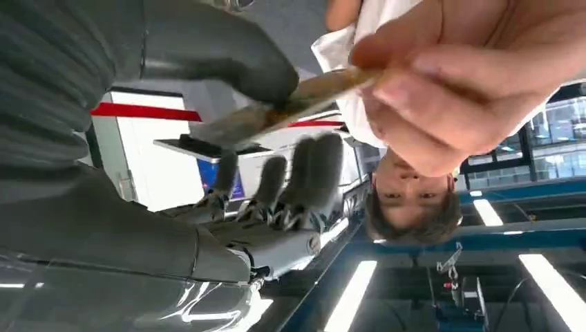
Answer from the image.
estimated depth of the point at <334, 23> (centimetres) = 80
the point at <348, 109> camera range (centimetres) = 80
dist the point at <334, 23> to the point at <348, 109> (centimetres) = 23
